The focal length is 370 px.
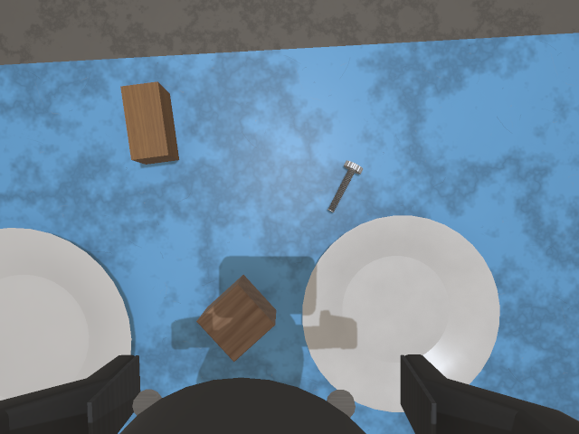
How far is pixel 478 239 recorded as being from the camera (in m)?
0.387

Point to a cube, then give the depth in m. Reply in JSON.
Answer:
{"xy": [238, 318], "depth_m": 0.334}

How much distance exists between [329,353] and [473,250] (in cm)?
17.5

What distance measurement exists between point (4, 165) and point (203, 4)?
2.595 ft

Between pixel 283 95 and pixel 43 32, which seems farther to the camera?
pixel 43 32

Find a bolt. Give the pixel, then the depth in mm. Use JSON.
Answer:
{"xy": [345, 183], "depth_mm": 371}

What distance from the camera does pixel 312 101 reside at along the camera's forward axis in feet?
1.248

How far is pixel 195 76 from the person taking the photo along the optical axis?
37.8cm

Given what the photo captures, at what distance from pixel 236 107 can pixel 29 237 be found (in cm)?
24.1

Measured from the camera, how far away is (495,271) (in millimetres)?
388

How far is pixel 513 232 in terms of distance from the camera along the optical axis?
38.7 cm

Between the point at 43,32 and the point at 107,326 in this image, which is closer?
the point at 107,326

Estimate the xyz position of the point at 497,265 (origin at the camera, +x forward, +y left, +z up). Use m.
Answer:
(0.388, -0.217, -0.051)

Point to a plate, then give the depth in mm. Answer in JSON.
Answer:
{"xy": [399, 307], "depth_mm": 383}

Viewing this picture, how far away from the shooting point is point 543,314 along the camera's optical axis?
0.390 metres

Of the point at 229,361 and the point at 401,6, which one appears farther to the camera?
the point at 401,6

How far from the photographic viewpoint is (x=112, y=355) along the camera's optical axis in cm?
37.1

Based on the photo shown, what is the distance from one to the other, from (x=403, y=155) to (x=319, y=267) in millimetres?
144

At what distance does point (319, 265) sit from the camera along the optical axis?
0.363 metres

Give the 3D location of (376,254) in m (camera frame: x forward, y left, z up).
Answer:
(0.379, -0.089, -0.038)

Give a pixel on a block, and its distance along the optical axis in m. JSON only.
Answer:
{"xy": [149, 123], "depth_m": 0.342}
